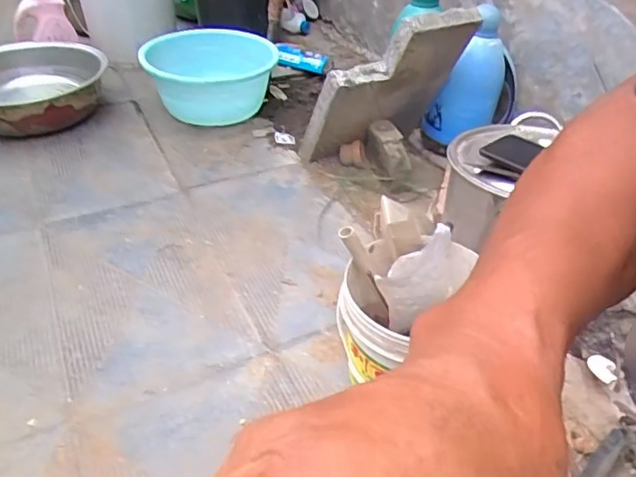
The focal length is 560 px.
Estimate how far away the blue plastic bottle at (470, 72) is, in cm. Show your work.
Edge pixels: (499, 11), (435, 143)
Physical span ≈ 34.9 cm
Apparent span = sqrt((499 - 435)^2 + (143 - 11)^2) = 147 px
Distance from the camera = focal length * physical span / apparent span = 560 * 34.9 / 147 = 133.0 cm
